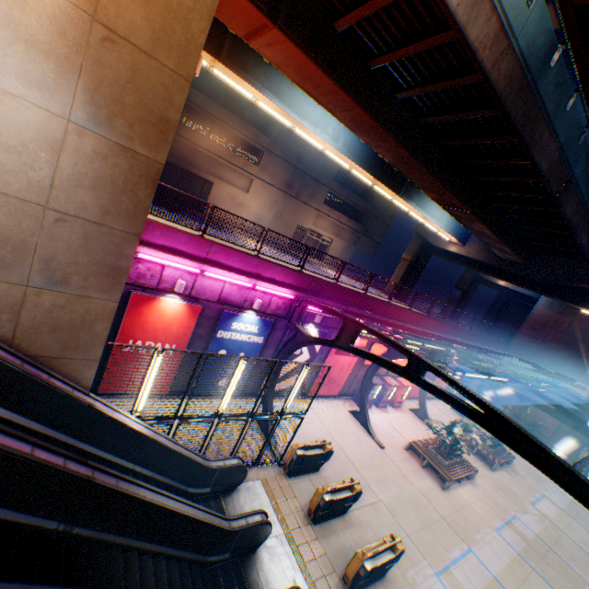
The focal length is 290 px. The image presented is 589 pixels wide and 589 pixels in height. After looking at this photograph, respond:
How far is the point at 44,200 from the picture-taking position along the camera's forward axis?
5027mm

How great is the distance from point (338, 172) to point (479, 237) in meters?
20.7

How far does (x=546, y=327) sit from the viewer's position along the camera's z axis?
3000cm

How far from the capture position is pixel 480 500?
52.5 feet

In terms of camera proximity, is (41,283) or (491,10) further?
(491,10)

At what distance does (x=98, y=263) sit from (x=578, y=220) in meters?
22.9

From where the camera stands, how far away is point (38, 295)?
555cm

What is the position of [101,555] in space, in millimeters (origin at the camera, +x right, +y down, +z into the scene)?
(-3557, 4814, 5434)

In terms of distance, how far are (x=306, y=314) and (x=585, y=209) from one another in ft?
55.1

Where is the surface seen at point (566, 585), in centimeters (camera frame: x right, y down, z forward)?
(1191, 1276, 1290)

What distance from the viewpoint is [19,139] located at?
4586 mm

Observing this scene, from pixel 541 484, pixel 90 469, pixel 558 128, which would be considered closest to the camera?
pixel 90 469

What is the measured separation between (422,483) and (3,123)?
19640mm

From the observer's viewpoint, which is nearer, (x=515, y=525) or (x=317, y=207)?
(x=515, y=525)

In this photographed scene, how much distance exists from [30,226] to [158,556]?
7396 millimetres

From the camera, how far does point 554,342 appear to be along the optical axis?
96.0 ft

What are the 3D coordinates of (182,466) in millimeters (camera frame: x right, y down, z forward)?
(-3254, 4995, 8570)

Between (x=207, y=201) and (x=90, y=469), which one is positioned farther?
(x=207, y=201)

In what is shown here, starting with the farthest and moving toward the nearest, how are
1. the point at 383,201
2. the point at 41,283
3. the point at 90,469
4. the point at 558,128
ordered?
1. the point at 383,201
2. the point at 558,128
3. the point at 41,283
4. the point at 90,469

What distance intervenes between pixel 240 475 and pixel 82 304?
771cm

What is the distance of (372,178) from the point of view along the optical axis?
1947cm

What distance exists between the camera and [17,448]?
4.19 m

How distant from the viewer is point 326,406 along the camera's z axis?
1800cm
